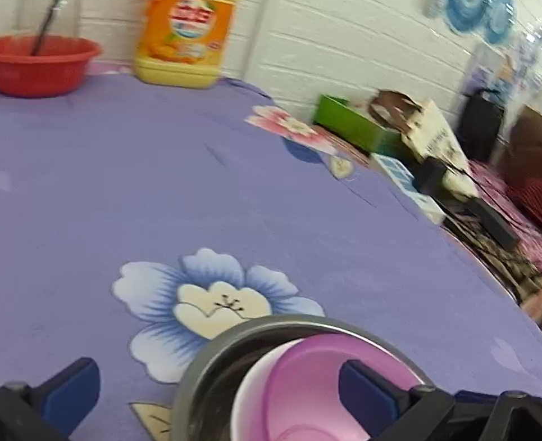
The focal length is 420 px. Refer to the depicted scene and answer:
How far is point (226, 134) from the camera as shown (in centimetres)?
52.2

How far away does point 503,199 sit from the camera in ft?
3.532

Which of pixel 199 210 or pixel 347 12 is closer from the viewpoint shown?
pixel 199 210

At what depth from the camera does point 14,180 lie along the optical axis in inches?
12.42

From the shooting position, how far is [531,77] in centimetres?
153.3

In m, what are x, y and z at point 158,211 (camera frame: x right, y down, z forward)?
(-0.093, -0.009, 0.341)

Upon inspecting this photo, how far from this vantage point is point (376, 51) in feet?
3.312

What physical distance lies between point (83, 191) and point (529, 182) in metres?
1.185

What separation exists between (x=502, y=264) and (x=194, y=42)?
0.655 m

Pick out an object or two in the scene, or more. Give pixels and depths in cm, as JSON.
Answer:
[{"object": "pink bowl", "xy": [302, 423], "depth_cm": 18.5}]

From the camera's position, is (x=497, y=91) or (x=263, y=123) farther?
(x=497, y=91)

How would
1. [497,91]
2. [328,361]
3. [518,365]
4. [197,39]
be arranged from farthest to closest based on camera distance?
[497,91] > [197,39] > [518,365] > [328,361]

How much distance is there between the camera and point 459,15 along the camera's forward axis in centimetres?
108.8

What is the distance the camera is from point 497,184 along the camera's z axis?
1.197m

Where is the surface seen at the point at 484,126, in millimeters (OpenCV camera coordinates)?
(764, -347, 1334)

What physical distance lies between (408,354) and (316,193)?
0.717ft

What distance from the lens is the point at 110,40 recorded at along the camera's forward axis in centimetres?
65.6

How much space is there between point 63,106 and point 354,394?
0.502m
